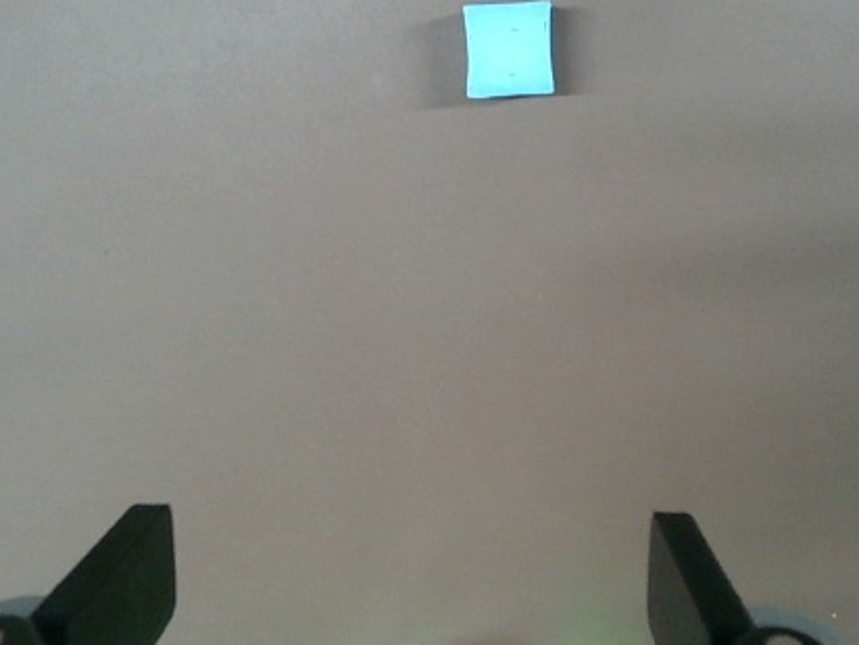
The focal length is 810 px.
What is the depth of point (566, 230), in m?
0.625
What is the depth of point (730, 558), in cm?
67.9
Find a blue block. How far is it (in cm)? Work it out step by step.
Position in the image: (509, 57)
Endpoints: (507, 4), (511, 94)
Size in the image = sqrt((511 - 507)**2 + (94 - 4)**2) = 90 px
Physical size ~ 6.2 cm
Distance = focal length * physical size / size in the image = 810 * 6.2 / 90 = 55.8 cm
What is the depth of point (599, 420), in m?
0.659
